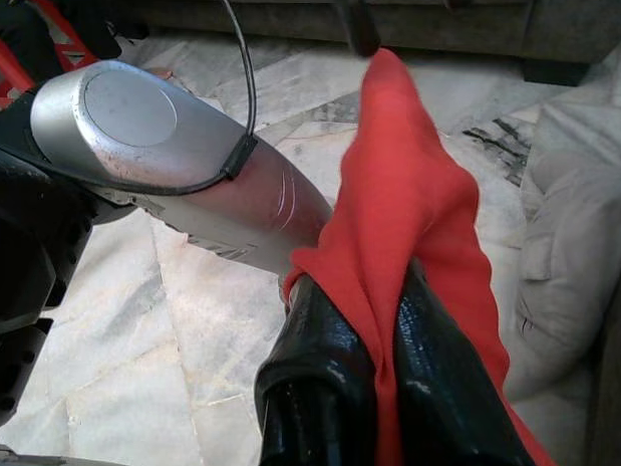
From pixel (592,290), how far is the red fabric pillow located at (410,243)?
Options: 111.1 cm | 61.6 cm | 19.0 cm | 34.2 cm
61.6 cm
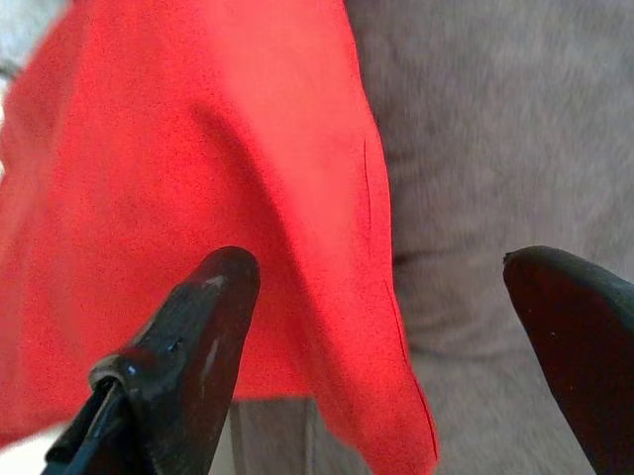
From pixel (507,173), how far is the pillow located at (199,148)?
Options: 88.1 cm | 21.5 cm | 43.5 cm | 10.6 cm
10.6 cm
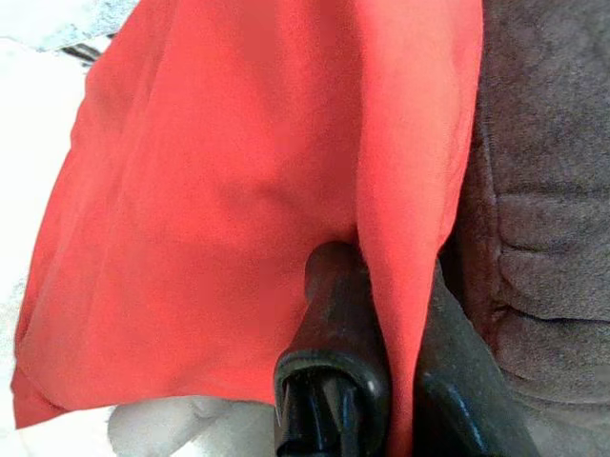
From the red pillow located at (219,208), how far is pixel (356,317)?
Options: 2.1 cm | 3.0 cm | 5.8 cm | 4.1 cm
5.8 cm
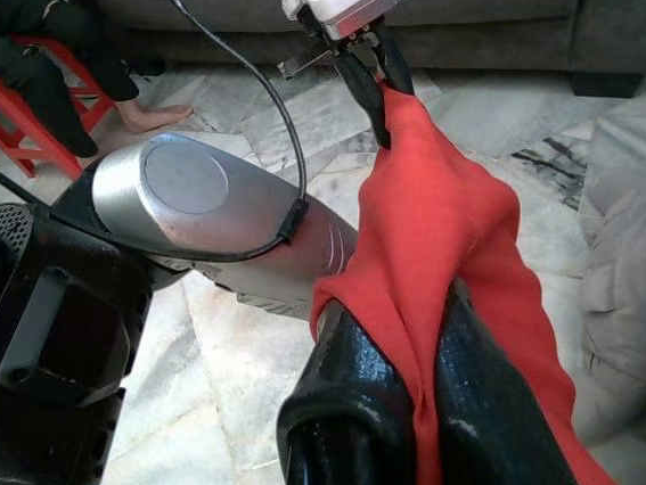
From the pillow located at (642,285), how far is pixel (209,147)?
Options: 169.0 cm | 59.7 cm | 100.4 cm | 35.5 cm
59.7 cm
